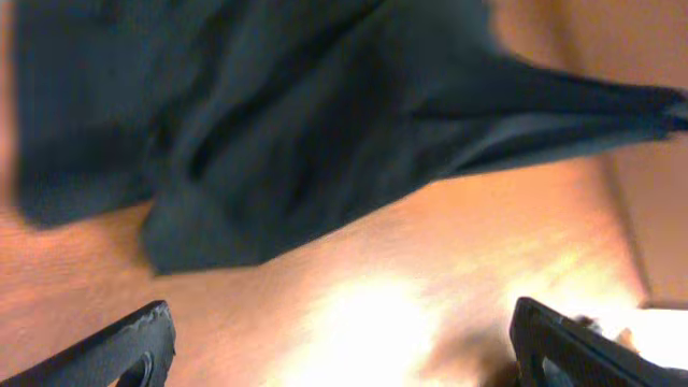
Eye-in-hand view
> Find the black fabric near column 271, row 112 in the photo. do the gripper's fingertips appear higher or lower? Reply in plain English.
The gripper's fingertips are lower in the photo.
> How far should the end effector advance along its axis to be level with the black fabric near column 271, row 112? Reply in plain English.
21.7 cm ahead.
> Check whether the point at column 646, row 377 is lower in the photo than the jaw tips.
Yes.
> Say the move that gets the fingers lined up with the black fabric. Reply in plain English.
Adjust 6.1 cm left and 0.6 cm up.
